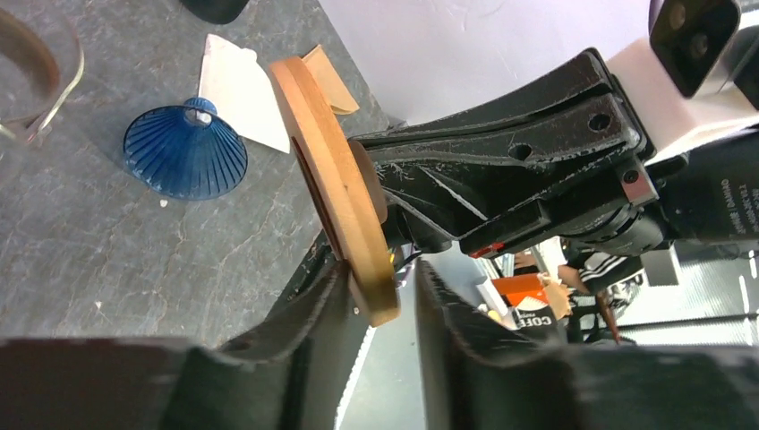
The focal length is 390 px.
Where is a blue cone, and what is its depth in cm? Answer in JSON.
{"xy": [185, 154], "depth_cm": 36.7}
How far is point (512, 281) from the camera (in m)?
0.903
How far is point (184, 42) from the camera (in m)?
0.403
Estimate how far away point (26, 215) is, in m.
0.262
